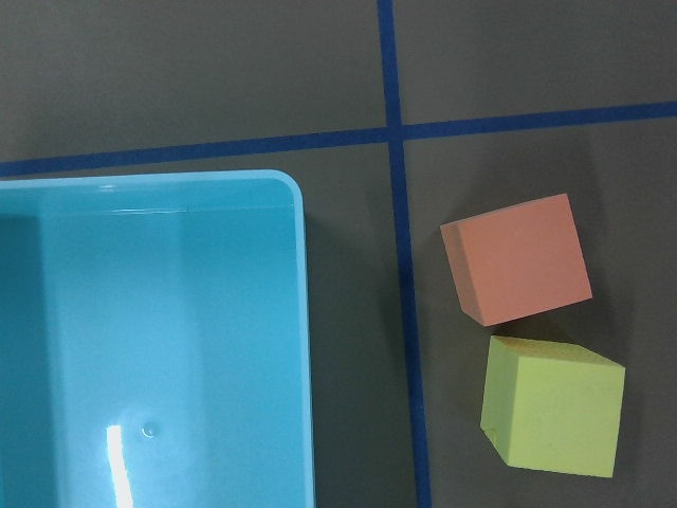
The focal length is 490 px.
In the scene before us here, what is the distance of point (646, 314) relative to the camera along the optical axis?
0.329m

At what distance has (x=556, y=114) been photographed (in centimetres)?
32.3

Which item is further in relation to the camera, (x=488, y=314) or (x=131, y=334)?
(x=131, y=334)

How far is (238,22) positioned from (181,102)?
2.58 inches

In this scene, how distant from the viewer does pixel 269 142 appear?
33.2 centimetres

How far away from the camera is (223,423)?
1.116 ft

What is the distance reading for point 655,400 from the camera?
332 mm

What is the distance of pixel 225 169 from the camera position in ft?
1.098

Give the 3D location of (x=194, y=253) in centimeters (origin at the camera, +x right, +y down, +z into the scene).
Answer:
(-9.9, -0.2, 33.5)

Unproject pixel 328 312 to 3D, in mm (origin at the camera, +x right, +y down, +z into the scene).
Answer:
(-7, 39, 336)

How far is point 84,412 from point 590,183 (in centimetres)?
38.0

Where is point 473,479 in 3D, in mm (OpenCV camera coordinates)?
(93, 155, 339)

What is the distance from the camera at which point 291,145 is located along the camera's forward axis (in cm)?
33.2

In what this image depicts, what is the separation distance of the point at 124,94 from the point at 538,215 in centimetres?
27.8

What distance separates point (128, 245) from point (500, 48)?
283 millimetres

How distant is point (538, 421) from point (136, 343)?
26.2cm

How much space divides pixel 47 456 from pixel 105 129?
0.233 m

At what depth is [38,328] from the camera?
1.118 ft

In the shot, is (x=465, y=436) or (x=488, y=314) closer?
(x=488, y=314)

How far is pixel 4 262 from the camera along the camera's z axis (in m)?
0.339

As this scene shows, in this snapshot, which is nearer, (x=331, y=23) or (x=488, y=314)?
(x=488, y=314)
